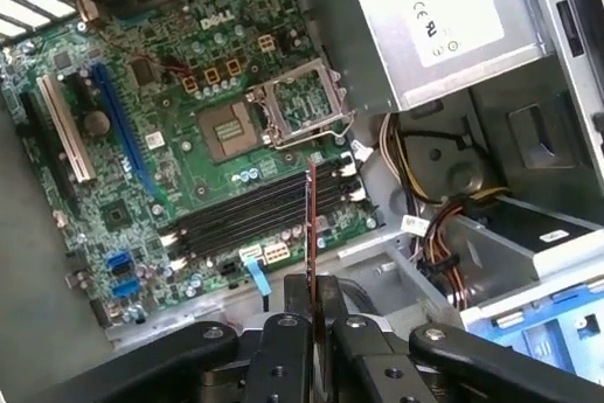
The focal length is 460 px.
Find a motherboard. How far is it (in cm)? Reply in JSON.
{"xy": [173, 126], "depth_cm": 36.5}
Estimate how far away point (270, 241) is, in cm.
37.0
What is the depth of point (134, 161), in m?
0.360
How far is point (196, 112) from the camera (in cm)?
36.4
